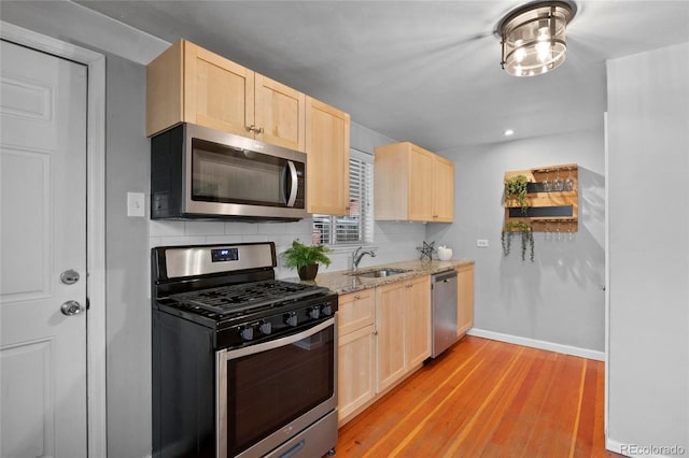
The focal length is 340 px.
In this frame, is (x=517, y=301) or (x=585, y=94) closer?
(x=585, y=94)

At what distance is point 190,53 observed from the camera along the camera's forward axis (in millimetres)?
1657

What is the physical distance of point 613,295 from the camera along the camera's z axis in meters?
2.14

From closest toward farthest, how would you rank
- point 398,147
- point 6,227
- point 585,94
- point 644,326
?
1. point 6,227
2. point 644,326
3. point 585,94
4. point 398,147

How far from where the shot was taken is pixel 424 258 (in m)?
4.60

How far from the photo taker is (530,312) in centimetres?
401

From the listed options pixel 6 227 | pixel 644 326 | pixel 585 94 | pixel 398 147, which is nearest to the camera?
pixel 6 227

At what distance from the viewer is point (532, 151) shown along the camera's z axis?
3.99m

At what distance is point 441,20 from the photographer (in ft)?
5.89

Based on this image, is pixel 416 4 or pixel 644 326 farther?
pixel 644 326

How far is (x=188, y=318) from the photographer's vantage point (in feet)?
5.21

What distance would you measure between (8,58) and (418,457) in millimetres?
2932

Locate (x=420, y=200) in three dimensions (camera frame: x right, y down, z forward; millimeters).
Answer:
(845, -318, 3748)

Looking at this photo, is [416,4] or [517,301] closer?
[416,4]

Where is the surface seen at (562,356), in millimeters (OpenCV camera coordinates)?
(2402, 1406, 3711)

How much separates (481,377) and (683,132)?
93.6 inches

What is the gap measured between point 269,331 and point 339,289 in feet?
2.21

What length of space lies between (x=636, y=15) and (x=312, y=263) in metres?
2.38

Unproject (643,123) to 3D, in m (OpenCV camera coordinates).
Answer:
(1.82, -0.65, 2.05)

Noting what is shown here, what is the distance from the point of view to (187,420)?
5.29ft

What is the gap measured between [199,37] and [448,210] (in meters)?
3.42

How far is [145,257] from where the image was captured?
186 centimetres

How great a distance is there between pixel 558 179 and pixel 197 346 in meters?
3.98
